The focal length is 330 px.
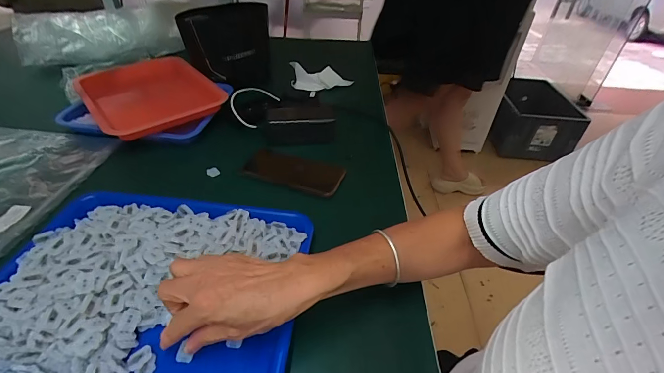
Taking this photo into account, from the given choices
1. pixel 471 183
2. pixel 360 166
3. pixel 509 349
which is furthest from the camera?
pixel 471 183

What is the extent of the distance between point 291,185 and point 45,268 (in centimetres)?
31.7

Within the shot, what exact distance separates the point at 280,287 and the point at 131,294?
16.8 centimetres

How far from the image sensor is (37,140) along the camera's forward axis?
0.598 m

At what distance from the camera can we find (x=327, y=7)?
6.192ft

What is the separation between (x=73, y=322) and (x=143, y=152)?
0.326 meters

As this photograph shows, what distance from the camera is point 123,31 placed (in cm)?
88.0

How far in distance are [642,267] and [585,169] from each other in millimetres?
84

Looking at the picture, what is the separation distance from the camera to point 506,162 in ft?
5.955

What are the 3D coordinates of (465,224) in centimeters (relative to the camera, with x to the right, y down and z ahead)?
(14.6, 4.2, 36.0)

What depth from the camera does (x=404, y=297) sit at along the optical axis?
36.5 centimetres

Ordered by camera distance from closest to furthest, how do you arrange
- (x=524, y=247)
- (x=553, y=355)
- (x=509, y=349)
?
(x=553, y=355) → (x=509, y=349) → (x=524, y=247)

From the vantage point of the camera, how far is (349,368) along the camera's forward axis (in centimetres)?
32.7

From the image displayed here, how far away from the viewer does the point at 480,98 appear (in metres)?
1.566

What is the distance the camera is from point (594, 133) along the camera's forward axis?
2.121 meters

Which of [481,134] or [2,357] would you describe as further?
[481,134]

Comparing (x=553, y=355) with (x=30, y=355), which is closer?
(x=553, y=355)

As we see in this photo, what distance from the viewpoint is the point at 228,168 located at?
0.556 meters

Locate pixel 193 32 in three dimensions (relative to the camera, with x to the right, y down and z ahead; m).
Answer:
(-0.289, -0.321, 0.686)

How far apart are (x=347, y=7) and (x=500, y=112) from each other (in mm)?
1010

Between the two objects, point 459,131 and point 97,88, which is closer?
point 97,88

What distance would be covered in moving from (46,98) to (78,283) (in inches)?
24.66

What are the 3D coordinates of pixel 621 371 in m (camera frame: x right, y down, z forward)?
(0.151, 0.097, 0.172)
